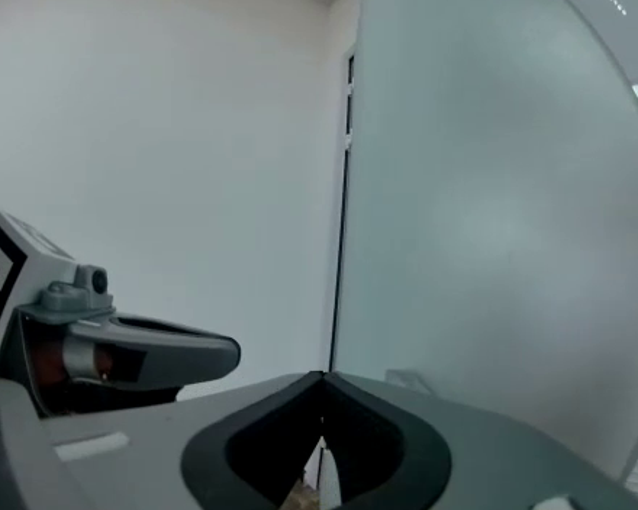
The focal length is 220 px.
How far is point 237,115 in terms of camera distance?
33.76 inches

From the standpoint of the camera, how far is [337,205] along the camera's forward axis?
0.91 meters

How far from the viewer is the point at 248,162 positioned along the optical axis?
0.86 meters

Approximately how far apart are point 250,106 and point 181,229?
2.052 feet

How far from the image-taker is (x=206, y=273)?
30.88 inches

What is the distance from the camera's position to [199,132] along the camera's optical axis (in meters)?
0.79

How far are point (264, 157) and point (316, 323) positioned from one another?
0.74 metres

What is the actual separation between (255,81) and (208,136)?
1.286 feet

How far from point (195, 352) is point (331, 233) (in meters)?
0.80

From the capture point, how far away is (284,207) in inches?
35.07

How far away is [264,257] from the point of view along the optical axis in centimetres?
85.5

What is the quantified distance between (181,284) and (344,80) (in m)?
1.22

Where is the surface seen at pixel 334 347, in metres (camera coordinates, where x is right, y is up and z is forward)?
(0.060, -0.369, 0.830)

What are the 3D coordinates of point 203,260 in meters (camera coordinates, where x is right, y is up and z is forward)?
(-0.438, -0.015, 0.782)

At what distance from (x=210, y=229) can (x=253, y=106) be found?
598mm

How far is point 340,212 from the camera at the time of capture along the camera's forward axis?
89.6 centimetres

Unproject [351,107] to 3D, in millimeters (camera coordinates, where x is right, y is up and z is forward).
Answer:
(149, 703, 939)

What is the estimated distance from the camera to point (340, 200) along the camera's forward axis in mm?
903
